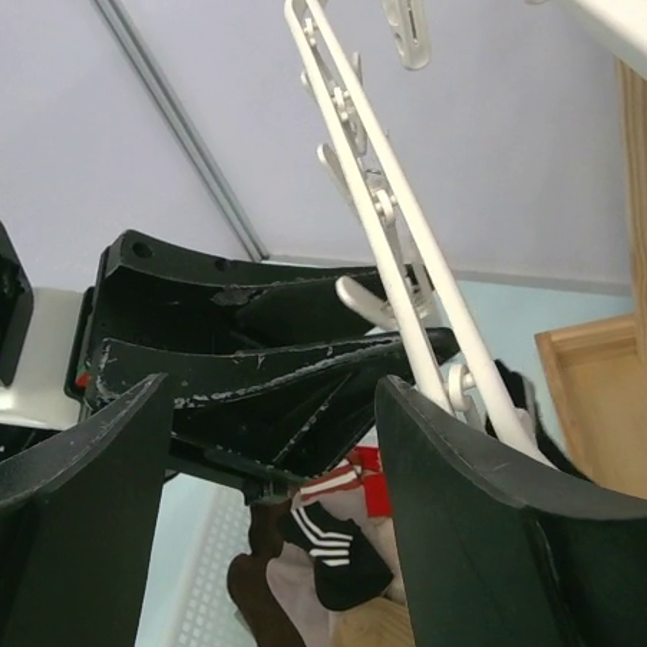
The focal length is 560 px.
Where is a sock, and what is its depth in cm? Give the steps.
Location: (352, 575)
Opposite edges: (309, 506), (364, 601)
Span in the image = √((364 − 309)² + (601 − 506)²) = 110 px
True span ≈ 11.3 cm
Distance from the camera = focal length × true span ÷ span in the image = 560 × 11.3 ÷ 110 = 57.5 cm
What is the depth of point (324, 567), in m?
0.539
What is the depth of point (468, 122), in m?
0.661
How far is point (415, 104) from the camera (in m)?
0.686
